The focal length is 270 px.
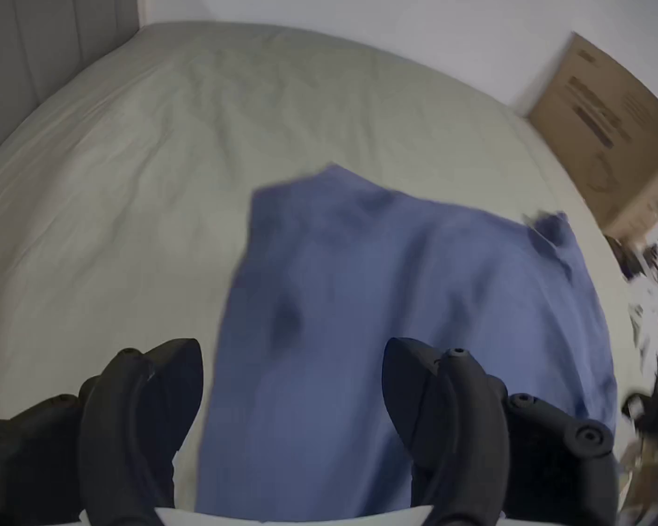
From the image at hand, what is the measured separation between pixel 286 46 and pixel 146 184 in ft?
1.540

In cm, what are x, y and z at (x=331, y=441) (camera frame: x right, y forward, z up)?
(0.6, 15.5, -12.0)

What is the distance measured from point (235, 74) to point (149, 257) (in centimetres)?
33.6

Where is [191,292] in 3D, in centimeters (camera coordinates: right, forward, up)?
(-9.7, 17.4, -2.4)

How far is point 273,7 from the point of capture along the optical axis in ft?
1.619

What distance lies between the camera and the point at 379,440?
163mm

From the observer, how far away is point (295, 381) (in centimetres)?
16.7

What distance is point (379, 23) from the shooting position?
558 mm

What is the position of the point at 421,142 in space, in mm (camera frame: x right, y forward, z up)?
(147, 366, 179)

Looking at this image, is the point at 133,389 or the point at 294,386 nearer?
the point at 133,389

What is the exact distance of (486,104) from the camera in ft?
2.131

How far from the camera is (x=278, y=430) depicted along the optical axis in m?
0.149

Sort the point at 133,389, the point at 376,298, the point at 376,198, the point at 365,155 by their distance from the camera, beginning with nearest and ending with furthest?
the point at 133,389
the point at 376,298
the point at 376,198
the point at 365,155

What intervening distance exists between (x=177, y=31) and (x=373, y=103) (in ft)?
1.726

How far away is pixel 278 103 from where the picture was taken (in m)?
0.312

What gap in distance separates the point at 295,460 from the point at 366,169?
0.285 m

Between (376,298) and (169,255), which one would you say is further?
(376,298)

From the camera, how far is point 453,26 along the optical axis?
1.803 feet

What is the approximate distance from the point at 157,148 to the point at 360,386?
29.1cm

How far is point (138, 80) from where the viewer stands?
10.62 inches

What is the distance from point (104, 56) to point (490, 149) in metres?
0.840

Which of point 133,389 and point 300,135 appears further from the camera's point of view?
point 300,135

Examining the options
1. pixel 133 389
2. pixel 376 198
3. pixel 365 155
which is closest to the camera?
pixel 133 389
